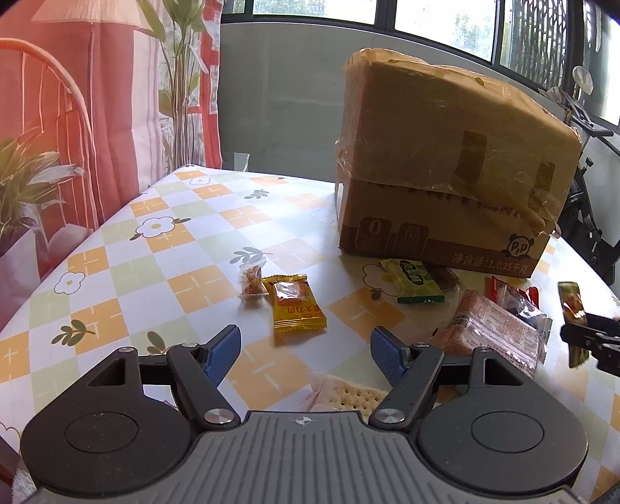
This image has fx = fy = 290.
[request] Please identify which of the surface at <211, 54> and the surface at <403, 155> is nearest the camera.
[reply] the surface at <403, 155>
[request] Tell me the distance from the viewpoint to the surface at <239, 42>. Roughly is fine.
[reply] 110 cm
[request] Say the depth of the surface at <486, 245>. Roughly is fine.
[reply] 30 cm
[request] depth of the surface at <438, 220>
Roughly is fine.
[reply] 29 cm
